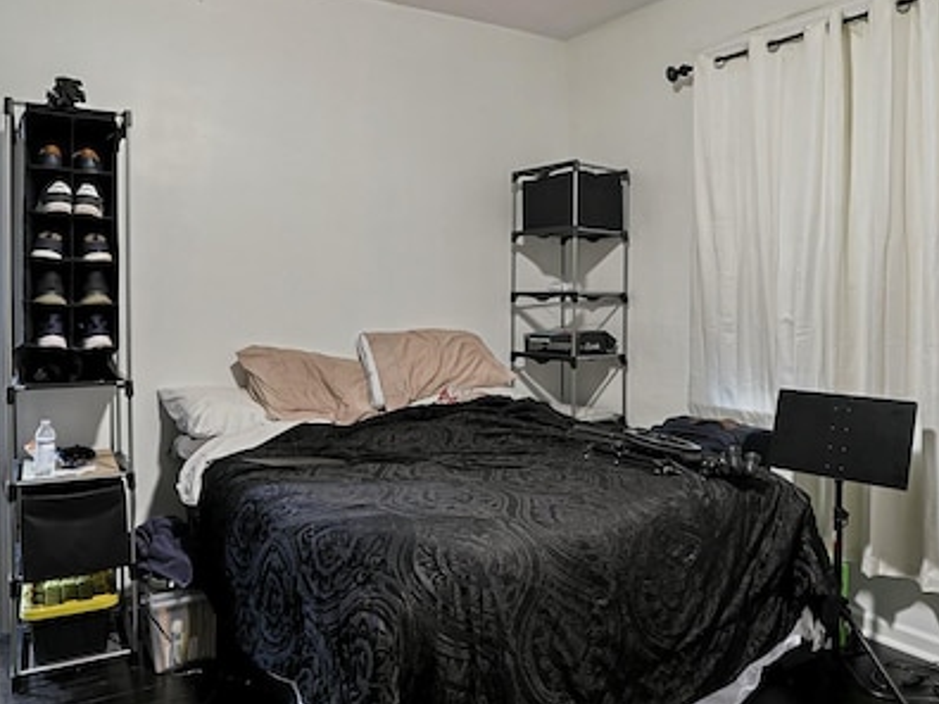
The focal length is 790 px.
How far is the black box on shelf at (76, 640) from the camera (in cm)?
268.0
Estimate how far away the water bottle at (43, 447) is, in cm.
270.5
